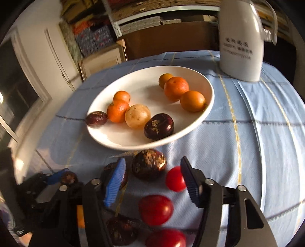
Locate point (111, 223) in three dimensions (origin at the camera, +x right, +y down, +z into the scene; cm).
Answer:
(-5.0, 11.2, 10.0)

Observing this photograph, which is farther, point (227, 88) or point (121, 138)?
point (227, 88)

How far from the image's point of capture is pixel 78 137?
0.244m

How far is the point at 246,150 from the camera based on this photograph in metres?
0.132

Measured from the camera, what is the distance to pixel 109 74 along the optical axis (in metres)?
0.458

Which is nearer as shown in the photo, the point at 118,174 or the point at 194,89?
the point at 118,174

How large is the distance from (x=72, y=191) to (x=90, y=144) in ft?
0.569

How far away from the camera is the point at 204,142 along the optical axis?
0.162 m

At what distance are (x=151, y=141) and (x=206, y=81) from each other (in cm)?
15.7

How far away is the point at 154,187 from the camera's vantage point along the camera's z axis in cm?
14.0

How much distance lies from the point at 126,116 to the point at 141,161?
0.084 meters

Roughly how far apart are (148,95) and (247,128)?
0.215m

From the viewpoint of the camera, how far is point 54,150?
0.806 feet

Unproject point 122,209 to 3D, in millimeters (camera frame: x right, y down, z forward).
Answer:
(-43, 108, 129)

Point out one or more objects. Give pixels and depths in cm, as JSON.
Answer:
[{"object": "red fruit", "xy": [175, 181], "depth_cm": 11.8}]

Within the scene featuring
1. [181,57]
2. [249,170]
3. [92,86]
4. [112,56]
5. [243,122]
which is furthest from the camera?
[112,56]

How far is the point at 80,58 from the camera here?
1.095 meters

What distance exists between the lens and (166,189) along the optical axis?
0.444ft
